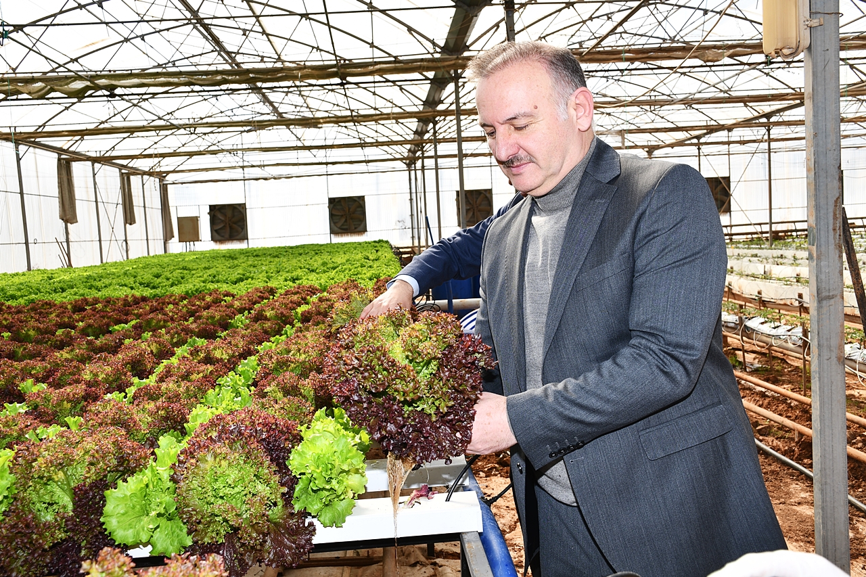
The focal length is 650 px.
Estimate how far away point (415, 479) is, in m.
2.488
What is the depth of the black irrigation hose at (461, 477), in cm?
220.1
